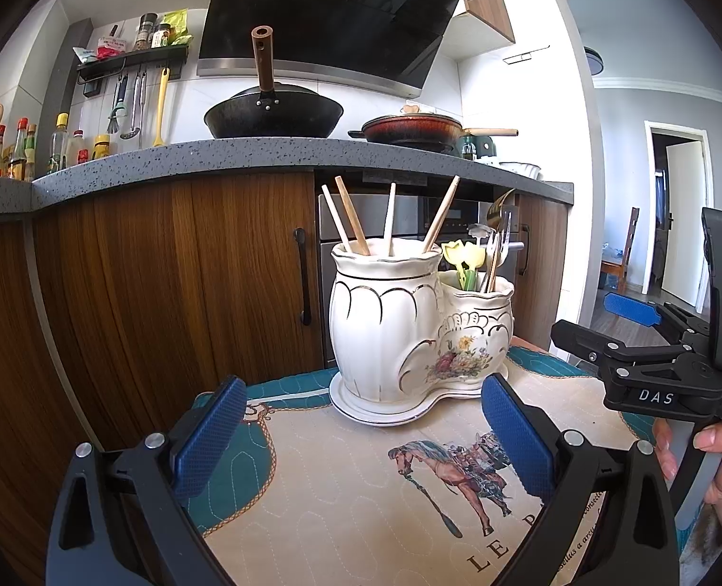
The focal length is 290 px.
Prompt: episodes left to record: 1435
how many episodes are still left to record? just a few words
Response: 1435 episodes

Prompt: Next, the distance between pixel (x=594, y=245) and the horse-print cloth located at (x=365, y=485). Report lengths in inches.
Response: about 49.1 inches

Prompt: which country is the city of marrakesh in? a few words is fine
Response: morocco

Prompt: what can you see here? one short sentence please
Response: a white ceramic utensil holder on a printed cloth, with pans on a grey counter, wood cabinets, bottles and hanging utensils behind it.

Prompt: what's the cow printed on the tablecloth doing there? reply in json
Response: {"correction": "the animal printed on the cloth is a horse, not a cow", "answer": "it's just part of the cloth's printed design"}

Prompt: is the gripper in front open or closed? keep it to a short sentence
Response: it's open, with its two blue-padded fingers spread apart.

